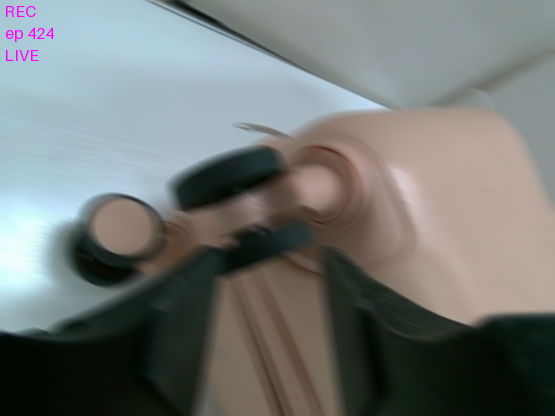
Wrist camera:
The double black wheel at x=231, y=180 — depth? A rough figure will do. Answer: 16 centimeters
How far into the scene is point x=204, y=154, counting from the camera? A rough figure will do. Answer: 40 centimeters
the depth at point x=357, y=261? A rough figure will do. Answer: 20 centimeters
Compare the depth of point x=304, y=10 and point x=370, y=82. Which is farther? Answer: point x=370, y=82
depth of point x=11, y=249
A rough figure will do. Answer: 26 centimeters
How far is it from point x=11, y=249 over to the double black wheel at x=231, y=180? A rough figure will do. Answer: 19 centimeters
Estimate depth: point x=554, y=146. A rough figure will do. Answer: 67 centimeters
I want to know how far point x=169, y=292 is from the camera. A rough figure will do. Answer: 10 centimeters
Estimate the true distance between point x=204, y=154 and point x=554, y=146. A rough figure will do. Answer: 64 centimeters
